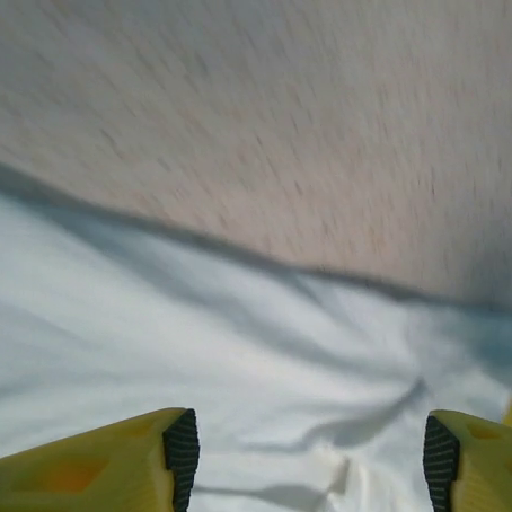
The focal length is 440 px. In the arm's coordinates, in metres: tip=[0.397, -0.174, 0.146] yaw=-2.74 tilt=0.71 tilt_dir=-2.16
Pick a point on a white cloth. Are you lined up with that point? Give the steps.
White cloth: pixel (85, 321)
Where the gripper would land if lowered straight down: (140, 319)
Offset right in the image ≈ -0.023 m
Offset up in the image ≈ 0.001 m
Image right, in the arm's axes = (cos(yaw), sin(yaw)) = (cos(-2.74), sin(-2.74)) = (-0.920, -0.391)
Image up, in the arm's axes = (-sin(yaw), cos(yaw)) = (0.391, -0.920)
Move = offset right × image right + offset up × image up = -0.023 × (-0.920, -0.391) + 0.001 × (0.391, -0.920) = (0.022, 0.008) m
Target = tip + move = (0.397, -0.174) + (0.022, 0.008) = (0.419, -0.166) m
Length of the move = √(0.022² + 0.008²) = 0.023 m
Lined up (within 0.02 m)? 0.023 ≥ 0.02, so no
